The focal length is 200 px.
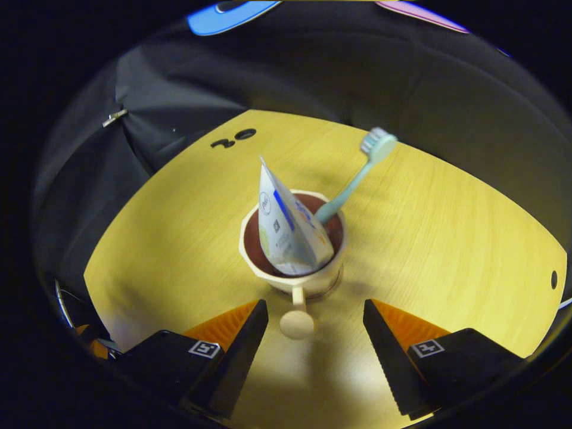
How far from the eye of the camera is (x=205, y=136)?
0.48 meters

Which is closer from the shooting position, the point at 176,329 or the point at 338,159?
the point at 176,329

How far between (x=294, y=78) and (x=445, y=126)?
30.5 cm

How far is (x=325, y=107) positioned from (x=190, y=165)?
33.9 cm

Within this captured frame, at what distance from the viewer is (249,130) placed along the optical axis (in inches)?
17.06

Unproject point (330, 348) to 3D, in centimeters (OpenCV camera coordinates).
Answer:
(4.2, 16.7, 15.7)

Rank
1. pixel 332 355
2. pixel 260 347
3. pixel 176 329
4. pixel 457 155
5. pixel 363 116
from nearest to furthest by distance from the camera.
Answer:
1. pixel 332 355
2. pixel 260 347
3. pixel 176 329
4. pixel 457 155
5. pixel 363 116

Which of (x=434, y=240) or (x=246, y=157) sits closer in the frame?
(x=434, y=240)

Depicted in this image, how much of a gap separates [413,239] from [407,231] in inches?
0.61

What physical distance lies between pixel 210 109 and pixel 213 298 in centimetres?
60.4

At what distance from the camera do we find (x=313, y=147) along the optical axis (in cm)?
34.7

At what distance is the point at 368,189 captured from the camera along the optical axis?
0.874 feet

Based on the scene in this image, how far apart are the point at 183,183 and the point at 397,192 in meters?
0.41

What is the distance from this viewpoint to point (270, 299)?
0.20 meters

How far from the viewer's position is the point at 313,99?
0.34 metres

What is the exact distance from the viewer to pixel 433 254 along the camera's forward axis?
188mm

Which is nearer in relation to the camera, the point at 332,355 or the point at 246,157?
the point at 332,355

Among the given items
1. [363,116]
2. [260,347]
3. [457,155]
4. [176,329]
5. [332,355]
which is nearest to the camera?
[332,355]

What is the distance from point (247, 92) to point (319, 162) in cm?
33.4

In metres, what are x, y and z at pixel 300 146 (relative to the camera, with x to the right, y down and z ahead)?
(0.024, -0.151, 0.355)

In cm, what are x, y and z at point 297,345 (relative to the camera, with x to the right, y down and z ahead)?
(0.6, 16.5, 16.6)

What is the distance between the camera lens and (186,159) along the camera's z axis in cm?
42.9

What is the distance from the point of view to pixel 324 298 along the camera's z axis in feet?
0.63
